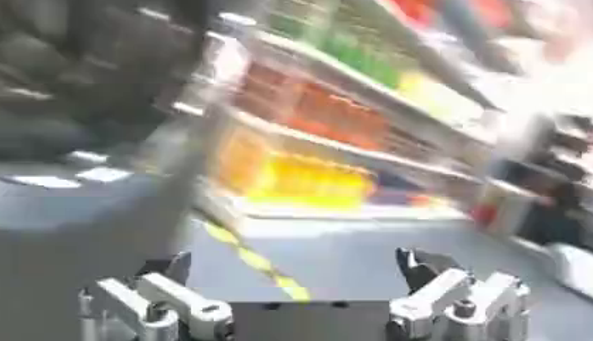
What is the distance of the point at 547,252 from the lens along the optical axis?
4516 mm

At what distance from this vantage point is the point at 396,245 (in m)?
2.739

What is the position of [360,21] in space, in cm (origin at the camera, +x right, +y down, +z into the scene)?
(27.2, -63.9, 200.5)

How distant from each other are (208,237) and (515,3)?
272.7 centimetres

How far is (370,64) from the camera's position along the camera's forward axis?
2129 mm

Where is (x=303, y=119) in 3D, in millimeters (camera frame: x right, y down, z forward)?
(27, -212, 1947)

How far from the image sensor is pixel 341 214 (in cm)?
240.1

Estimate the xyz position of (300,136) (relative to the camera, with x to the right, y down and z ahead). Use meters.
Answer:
(0.015, -0.140, 1.923)

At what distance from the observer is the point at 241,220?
1752 millimetres

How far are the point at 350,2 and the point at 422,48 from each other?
68.5 cm

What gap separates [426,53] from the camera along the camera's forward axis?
2.497m

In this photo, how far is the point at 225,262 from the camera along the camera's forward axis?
1515 mm

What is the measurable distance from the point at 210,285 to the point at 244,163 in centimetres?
63.5

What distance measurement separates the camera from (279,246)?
189.3 centimetres

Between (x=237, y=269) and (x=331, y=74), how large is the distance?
905 mm

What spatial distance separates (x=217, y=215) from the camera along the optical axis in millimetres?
1792

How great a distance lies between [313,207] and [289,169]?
0.981 ft

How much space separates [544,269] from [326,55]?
124.17 inches
